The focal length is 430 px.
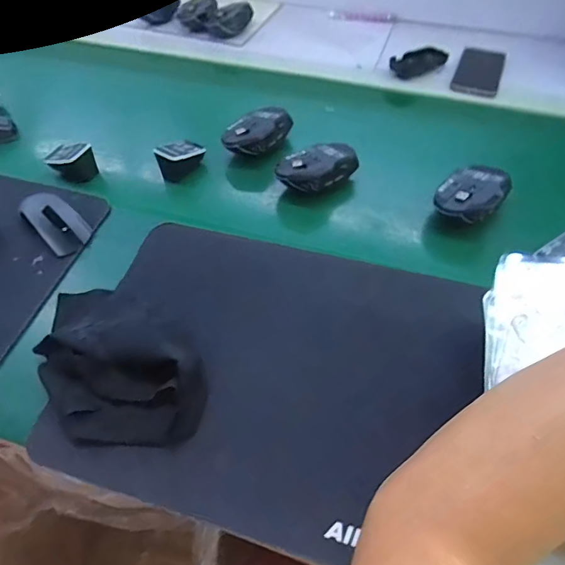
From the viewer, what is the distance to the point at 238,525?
348 mm

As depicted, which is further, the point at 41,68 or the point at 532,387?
the point at 41,68

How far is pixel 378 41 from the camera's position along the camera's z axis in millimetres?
858

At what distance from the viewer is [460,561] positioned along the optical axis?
196mm

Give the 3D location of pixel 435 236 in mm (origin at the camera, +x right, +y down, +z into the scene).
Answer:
(190, -57, 533)

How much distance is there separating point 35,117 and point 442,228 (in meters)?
0.946

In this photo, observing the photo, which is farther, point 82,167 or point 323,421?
point 82,167

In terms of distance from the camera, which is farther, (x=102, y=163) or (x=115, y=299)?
(x=102, y=163)

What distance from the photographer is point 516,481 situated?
0.678 ft

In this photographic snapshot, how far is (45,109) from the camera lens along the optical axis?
38.64 inches

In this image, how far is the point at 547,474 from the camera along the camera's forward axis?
0.676ft

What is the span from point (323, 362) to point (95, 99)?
2.849ft

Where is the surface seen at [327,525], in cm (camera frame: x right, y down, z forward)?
(3.7, 20.0, 35.2)

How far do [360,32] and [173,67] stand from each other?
0.403 m

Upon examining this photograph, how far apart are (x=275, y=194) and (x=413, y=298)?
259 mm

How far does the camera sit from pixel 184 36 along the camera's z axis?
2.930ft

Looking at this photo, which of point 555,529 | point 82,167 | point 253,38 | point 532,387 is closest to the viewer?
point 555,529

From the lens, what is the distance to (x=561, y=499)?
0.205m

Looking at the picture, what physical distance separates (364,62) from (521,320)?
625 mm

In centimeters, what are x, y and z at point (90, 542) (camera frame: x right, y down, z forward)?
(-38.5, 52.0, 85.7)

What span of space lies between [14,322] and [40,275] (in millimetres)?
64

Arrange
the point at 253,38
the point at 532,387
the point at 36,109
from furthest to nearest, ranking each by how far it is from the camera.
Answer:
1. the point at 36,109
2. the point at 253,38
3. the point at 532,387

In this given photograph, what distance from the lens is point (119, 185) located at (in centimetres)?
109.9
